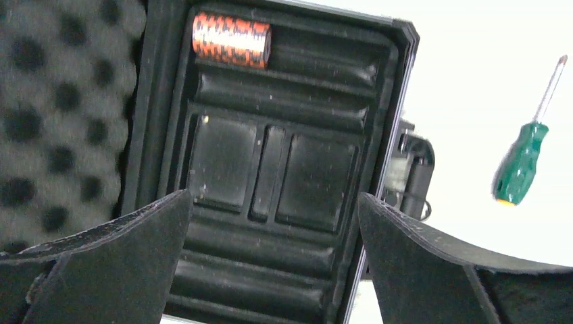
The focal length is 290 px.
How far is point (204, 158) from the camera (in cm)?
30.9
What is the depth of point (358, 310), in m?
0.33
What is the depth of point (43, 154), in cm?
22.3
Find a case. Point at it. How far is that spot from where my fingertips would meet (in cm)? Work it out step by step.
Where the fingertips would meet: at (273, 198), depth ~ 14.9 cm
Case: at (271, 138), depth ~ 29.9 cm
Forward = object depth - fingertip depth = 29.9 - 14.9 = 15.0 cm
Right of the fingertips ~ -0.9 cm
Down from the fingertips ~ -4.4 cm
Total distance = sqrt(forward**2 + right**2 + down**2) = sqrt(15.0**2 + (-0.9)**2 + (-4.4)**2) = 15.7 cm
